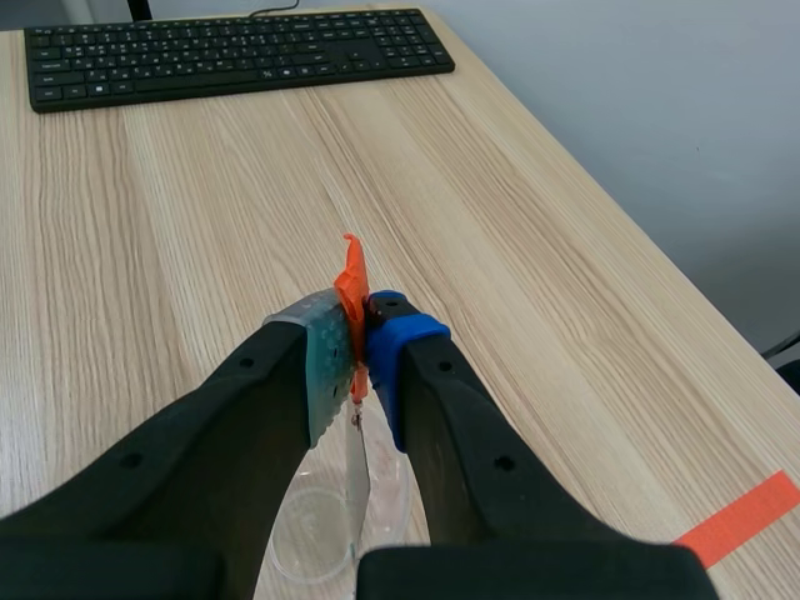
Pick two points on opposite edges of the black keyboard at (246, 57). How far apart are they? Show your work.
Physical size ~ 40.9 cm
Endpoints: (28, 70), (442, 46)
Size in the image = sqrt((442 - 28)**2 + (70 - 46)**2) = 415 px
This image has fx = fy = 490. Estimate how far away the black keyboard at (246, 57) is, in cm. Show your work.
Distance = focal length * physical size / size in the image = 490 * 40.9 / 415 = 48.3 cm
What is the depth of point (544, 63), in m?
0.648
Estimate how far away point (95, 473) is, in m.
0.060
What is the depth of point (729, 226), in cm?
74.4
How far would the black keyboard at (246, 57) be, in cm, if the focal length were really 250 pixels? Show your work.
Distance = focal length * physical size / size in the image = 250 * 40.9 / 415 = 24.6 cm
